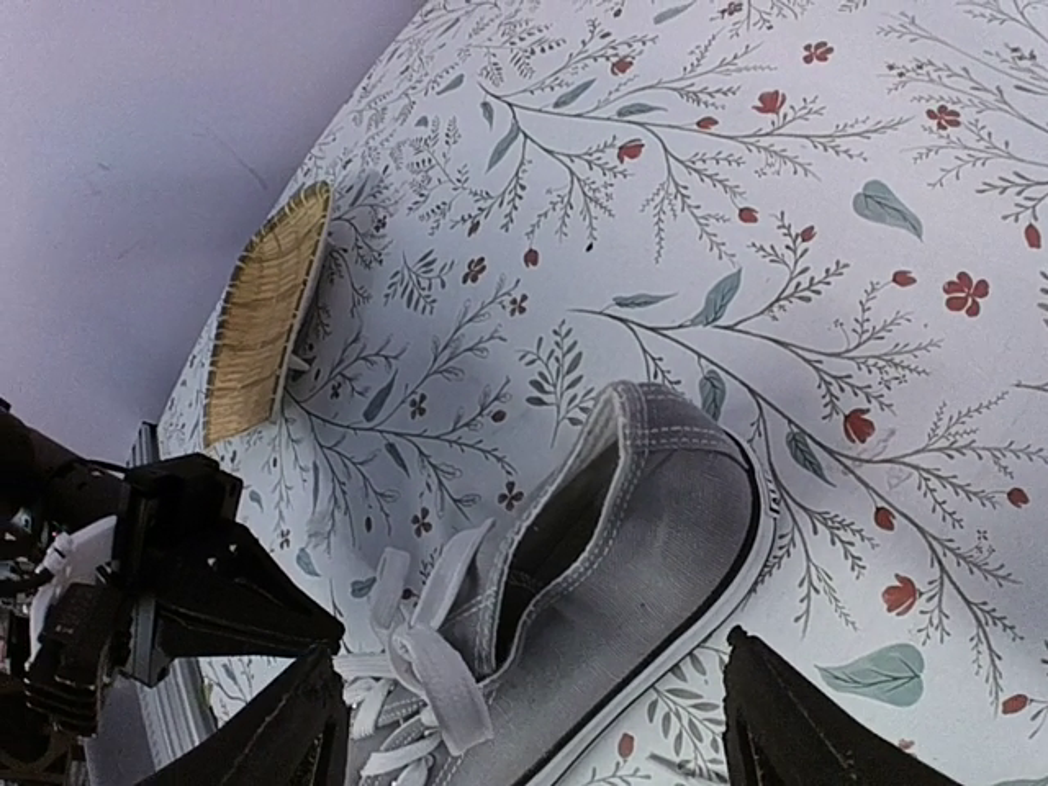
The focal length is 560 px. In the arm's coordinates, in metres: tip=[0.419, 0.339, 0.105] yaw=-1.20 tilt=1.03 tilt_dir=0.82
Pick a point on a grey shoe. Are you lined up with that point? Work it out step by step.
Grey shoe: pixel (554, 613)
Going straight down, the gripper lands at: (692, 649)
Error right in the picture ≈ -0.030 m
Error up in the picture ≈ 0.014 m
Picture right, in the arm's axes = (cos(yaw), sin(yaw)) = (cos(-1.20), sin(-1.20)) = (0.362, -0.932)
Picture up, in the arm's axes = (-sin(yaw), cos(yaw)) = (0.932, 0.362)
Move = error right × picture right + error up × picture up = -0.030 × (0.362, -0.932) + 0.014 × (0.932, 0.362) = (0.002, 0.033) m
New position = tip + move = (0.419, 0.339) + (0.002, 0.033) = (0.421, 0.372) m
Distance to move = √(0.002² + 0.033²) = 0.033 m
Lined up (within 0.02 m)? 0.033 ≥ 0.02, so no
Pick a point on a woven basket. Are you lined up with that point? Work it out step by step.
Woven basket: pixel (271, 287)
Going straight down, the gripper lands at: (692, 649)
Error right in the picture ≈ -0.335 m
Error up in the picture ≈ 0.286 m
Picture right, in the arm's axes = (cos(yaw), sin(yaw)) = (cos(-1.20), sin(-1.20)) = (0.362, -0.932)
Picture up, in the arm's axes = (-sin(yaw), cos(yaw)) = (0.932, 0.362)
Move = error right × picture right + error up × picture up = -0.335 × (0.362, -0.932) + 0.286 × (0.932, 0.362) = (0.145, 0.416) m
New position = tip + move = (0.419, 0.339) + (0.145, 0.416) = (0.564, 0.755) m
Distance to move = √(0.145² + 0.416²) = 0.441 m
Lined up (within 0.02 m)? 0.441 ≥ 0.02, so no
